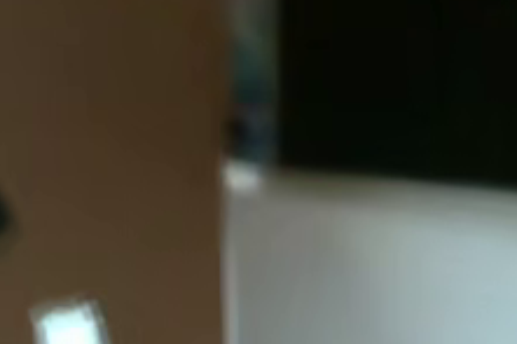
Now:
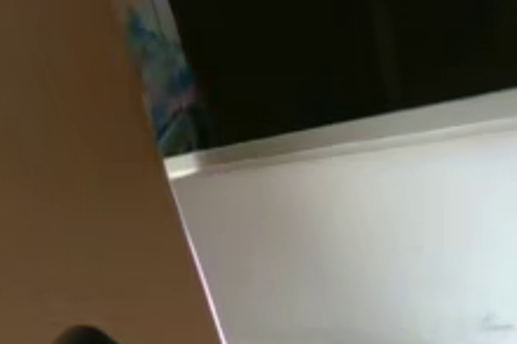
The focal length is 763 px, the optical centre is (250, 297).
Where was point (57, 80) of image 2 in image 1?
[151, 64]
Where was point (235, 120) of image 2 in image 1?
[303, 148]
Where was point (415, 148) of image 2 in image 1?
[477, 228]
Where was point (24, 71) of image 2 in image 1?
[123, 46]
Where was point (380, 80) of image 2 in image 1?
[446, 150]
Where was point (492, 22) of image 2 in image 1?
out of view
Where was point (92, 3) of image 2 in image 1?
[204, 1]
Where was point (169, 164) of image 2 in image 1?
[229, 172]
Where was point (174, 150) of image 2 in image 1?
[238, 160]
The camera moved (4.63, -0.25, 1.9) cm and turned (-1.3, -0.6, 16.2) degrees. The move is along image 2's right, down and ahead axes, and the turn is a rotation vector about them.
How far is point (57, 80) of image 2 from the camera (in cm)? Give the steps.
Same point in image 1: (151, 64)
Lens distortion: small
Corrected for the turn = (151, 64) rotated by (1.3, 0.6, -16.2) degrees = (95, 82)
Shift in x = 95 − 57 = 38 px
Pixels from centre = 95 − 250 = -155 px
Depth = (focal length × move right − pixels from centre × move ahead) ÷ shift = (763 × 4.63 − (-155) × 1.9) ÷ 38 = (3532.69 − (-294.5)) ÷ 38 = 3827.19 ÷ 38 = 100.7 cm
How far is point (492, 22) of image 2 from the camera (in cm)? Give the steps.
Same point in image 1: out of view, so can't triangulate
Depth ≈ 147.8 cm
